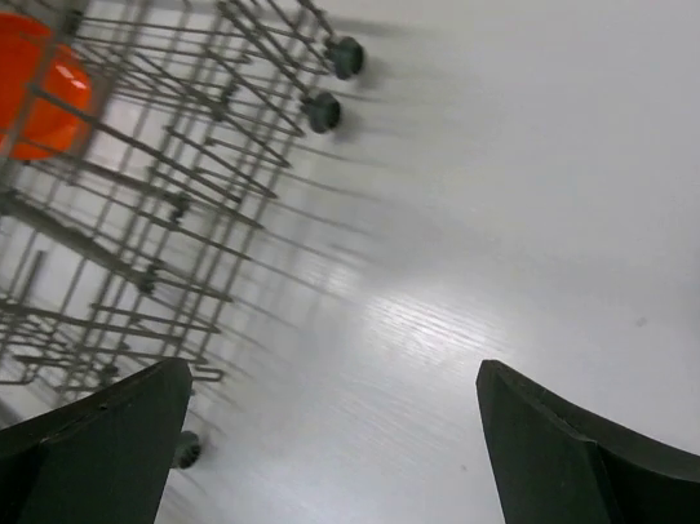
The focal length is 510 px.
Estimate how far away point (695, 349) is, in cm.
32.4
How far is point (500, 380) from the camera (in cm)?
12.7
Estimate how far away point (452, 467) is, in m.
0.376
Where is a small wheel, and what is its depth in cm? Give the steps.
Pixel: (346, 54)
Edge pixels: (340, 41), (355, 75)
Size in the image = sqrt((355 - 340)**2 + (75 - 41)**2) = 37 px
Actual size ~ 3.0 cm
Distance = focal length * actual size / size in the image = 510 * 3.0 / 37 = 41.4 cm
